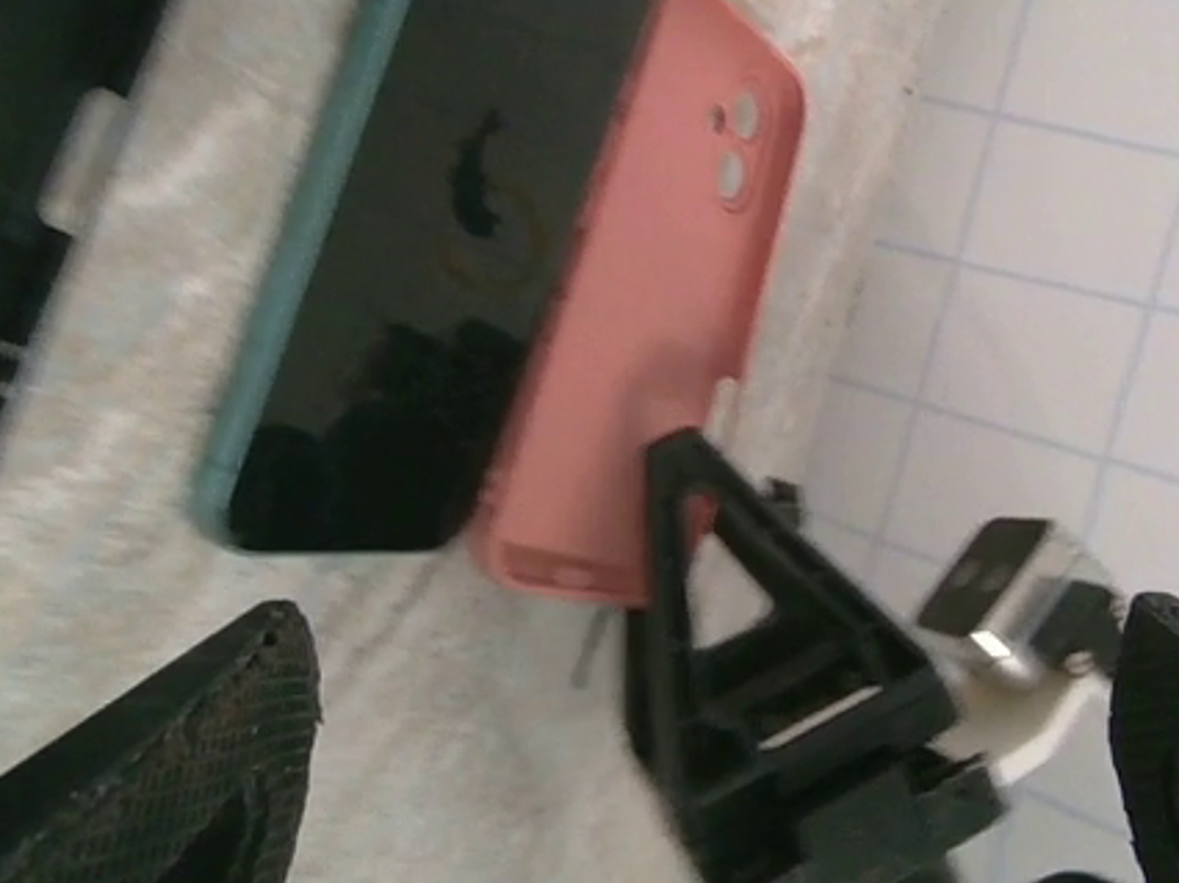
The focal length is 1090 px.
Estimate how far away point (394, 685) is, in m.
0.236
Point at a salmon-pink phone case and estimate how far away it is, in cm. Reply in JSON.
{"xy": [651, 319], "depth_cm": 27.6}
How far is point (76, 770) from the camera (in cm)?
6.5
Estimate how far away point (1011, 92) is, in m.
0.533
